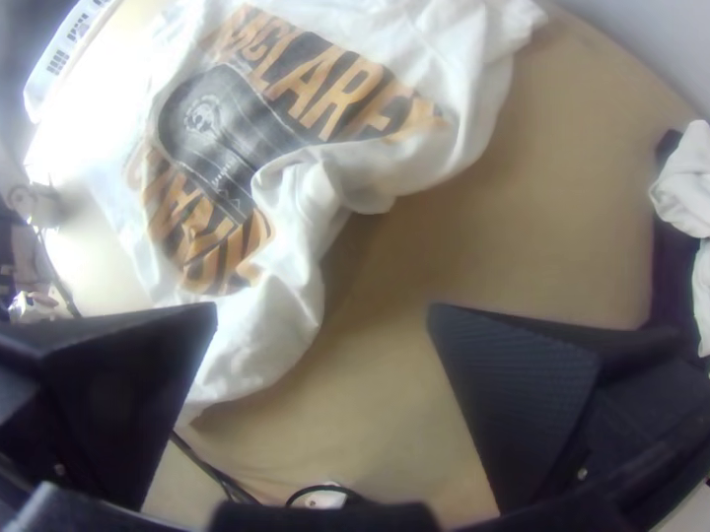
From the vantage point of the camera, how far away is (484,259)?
31.1cm

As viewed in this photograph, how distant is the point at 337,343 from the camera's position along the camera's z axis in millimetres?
334

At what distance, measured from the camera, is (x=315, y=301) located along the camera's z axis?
0.281 meters

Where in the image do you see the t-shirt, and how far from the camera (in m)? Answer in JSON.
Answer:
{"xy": [404, 166], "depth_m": 0.281}

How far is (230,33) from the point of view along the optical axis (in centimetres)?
37.2

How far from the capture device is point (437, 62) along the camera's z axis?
0.986 feet

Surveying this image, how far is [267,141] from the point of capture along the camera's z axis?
351 mm

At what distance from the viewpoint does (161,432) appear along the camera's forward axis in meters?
0.071

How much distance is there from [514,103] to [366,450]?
40.1cm

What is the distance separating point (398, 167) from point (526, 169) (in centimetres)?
14.0

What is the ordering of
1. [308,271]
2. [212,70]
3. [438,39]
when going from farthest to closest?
1. [212,70]
2. [438,39]
3. [308,271]

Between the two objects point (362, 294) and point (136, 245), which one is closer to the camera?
point (362, 294)

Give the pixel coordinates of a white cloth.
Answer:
(708, 217)

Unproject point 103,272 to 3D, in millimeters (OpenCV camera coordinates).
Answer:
(-366, 21, 398)

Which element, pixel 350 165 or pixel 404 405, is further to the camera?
pixel 404 405

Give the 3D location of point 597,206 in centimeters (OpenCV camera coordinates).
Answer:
(25.9, -5.3, 28.8)

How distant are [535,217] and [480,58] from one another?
0.171 meters

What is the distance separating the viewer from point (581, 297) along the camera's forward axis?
0.952 ft

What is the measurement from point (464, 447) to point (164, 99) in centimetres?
58.5
